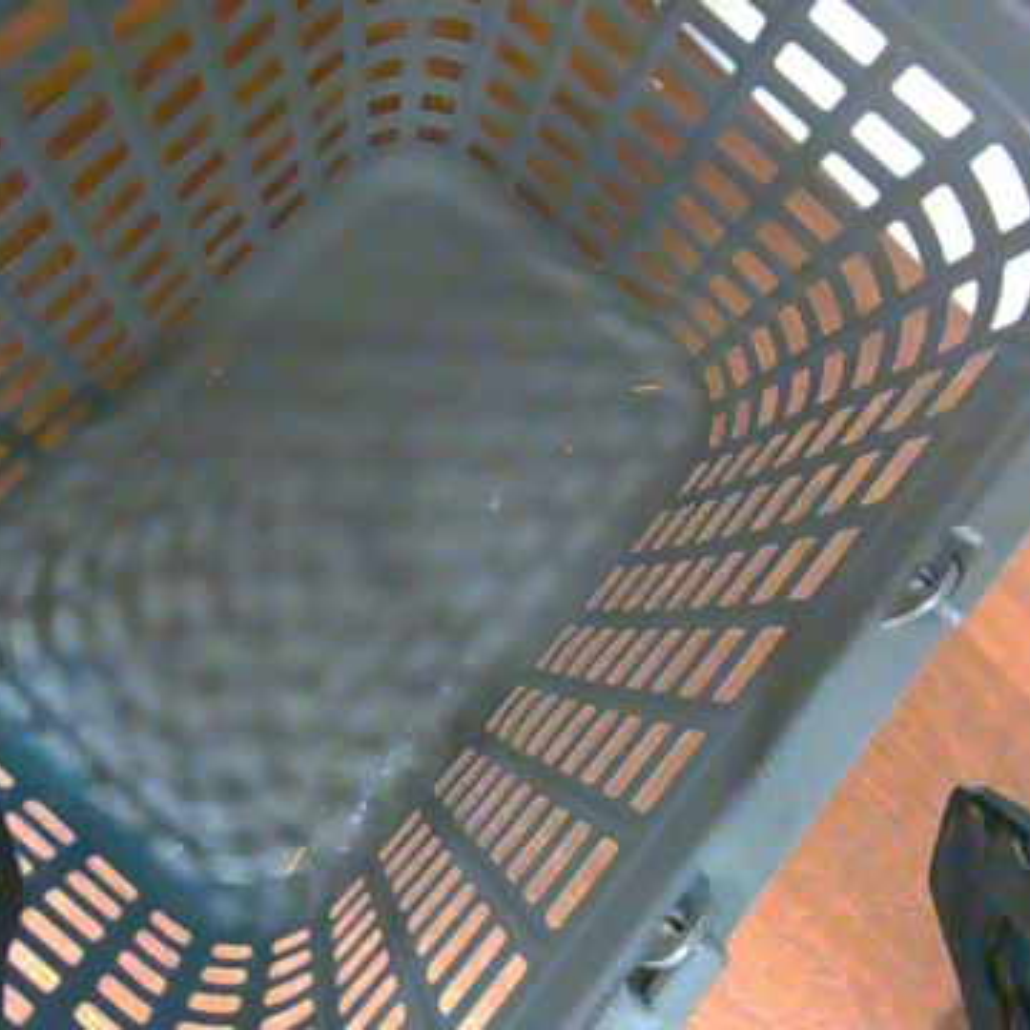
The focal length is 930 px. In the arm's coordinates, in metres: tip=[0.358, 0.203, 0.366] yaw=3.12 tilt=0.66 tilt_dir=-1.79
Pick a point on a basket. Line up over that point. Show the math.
Basket: at (330, 430)
Spot straight below the gripper: (370, 732)
Offset right in the picture ≈ -0.024 m
Offset up in the picture ≈ 0.146 m
Picture right, in the arm's axes = (cos(yaw), sin(yaw)) = (cos(3.12), sin(3.12)) = (-1.000, 0.022)
Picture up, in the arm's axes = (-sin(yaw), cos(yaw)) = (-0.022, -1.000)
Move = offset right * picture right + offset up * picture up = -0.024 * (-1.000, 0.022) + 0.146 * (-0.022, -1.000) = (0.021, -0.147) m
New position = tip + move = (0.358, 0.203) + (0.021, -0.147) = (0.379, 0.056) m
Length of the move = sqrt(0.021^2 + (-0.147)^2) = 0.148 m
Lined up before moving (within 0.02 m)? 0.148 >= 0.02, so no
